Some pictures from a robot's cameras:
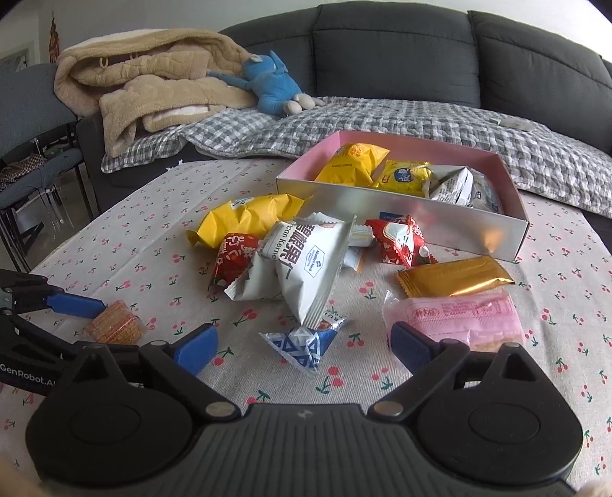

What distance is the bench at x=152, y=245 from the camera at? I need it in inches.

11.8 inches.

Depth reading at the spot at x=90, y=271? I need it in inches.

10.6 inches.

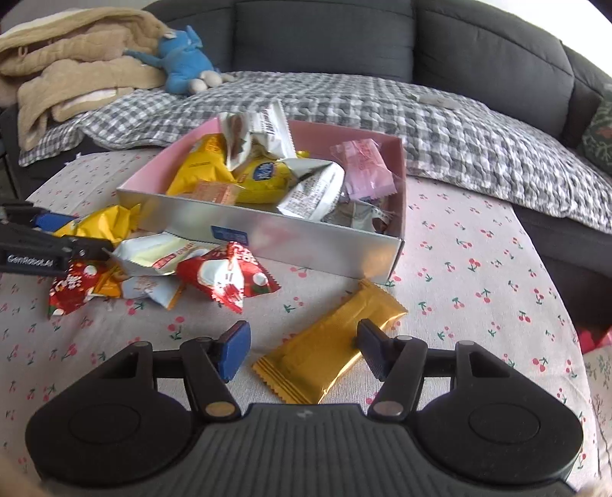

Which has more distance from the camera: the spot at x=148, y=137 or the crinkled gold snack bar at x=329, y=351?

The spot at x=148, y=137.

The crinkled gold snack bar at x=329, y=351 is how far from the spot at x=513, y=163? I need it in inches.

14.8 inches.

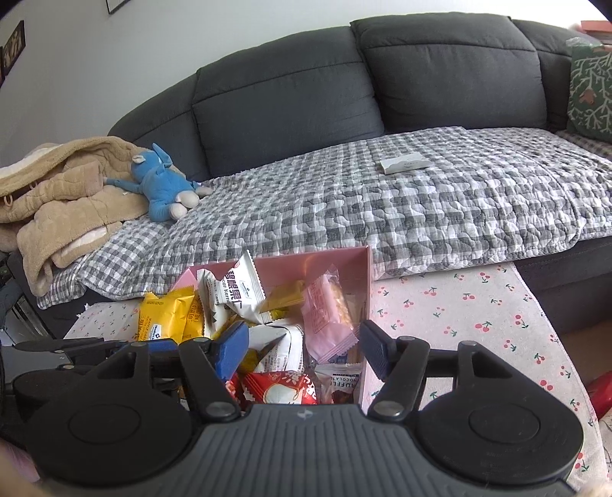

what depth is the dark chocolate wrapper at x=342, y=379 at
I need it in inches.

7.7 inches.

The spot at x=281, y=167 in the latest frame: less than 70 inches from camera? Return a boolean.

True

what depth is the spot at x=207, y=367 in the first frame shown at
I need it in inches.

6.3 inches.

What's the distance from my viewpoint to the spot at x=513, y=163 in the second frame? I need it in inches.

12.1 inches.

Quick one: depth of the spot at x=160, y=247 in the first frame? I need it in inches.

11.5 inches.

